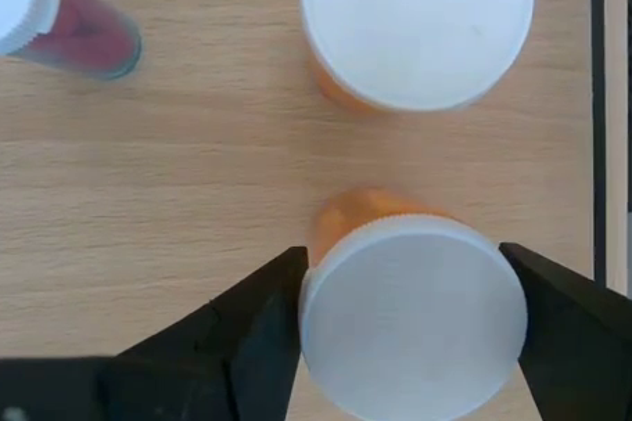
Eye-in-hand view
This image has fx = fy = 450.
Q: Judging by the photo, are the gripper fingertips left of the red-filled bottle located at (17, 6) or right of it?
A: right
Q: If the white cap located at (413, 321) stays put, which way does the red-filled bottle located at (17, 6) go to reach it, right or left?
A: right
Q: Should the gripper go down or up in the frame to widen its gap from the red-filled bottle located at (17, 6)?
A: down
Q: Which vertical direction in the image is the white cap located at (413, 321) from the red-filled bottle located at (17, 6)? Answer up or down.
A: down
